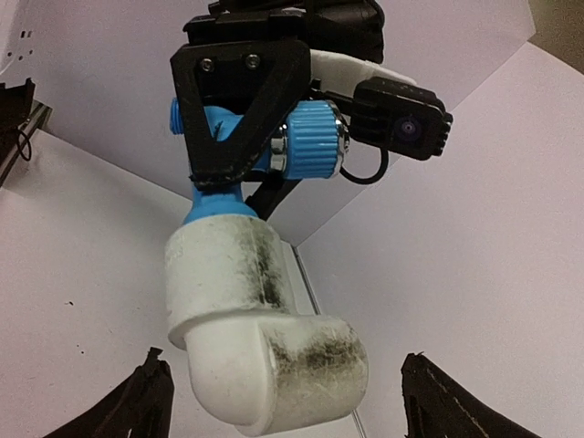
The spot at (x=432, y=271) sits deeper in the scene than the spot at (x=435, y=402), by 56.4 cm.
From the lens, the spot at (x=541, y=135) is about 52.8 cm away.
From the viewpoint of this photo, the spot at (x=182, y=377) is 38.9 cm away.
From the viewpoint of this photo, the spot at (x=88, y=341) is 32.0 cm away.
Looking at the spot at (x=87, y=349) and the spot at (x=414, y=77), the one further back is the spot at (x=414, y=77).
